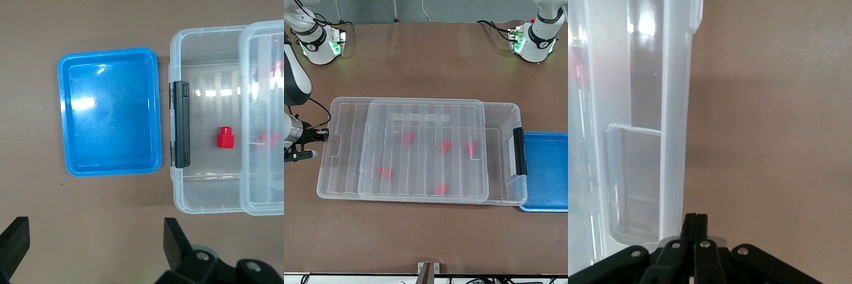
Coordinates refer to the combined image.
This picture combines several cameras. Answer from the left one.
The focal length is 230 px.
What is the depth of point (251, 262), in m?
0.097
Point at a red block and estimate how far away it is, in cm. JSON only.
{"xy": [225, 137], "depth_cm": 60.3}
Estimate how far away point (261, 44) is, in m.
0.512
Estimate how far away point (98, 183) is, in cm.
66.8
